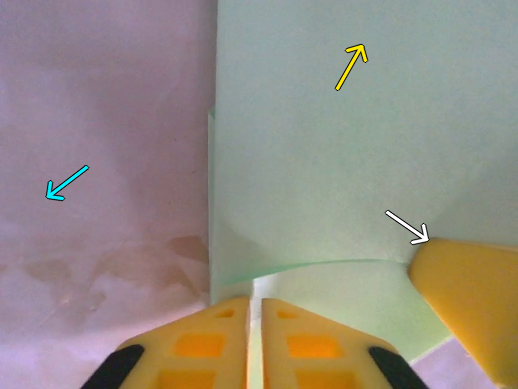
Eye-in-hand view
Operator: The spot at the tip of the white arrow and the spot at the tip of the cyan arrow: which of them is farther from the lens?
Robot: The spot at the tip of the white arrow
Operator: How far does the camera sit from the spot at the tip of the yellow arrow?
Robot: Approx. 92mm
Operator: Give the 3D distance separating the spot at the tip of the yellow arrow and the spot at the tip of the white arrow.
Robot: Approx. 67mm
